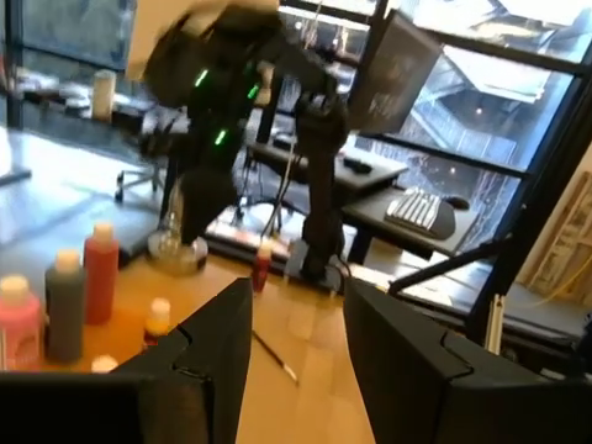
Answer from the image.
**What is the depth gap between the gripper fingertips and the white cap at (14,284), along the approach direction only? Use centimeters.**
27.9 cm or so.

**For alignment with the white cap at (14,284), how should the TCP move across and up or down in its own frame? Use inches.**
Move 10.8 in left and 5.8 in down.

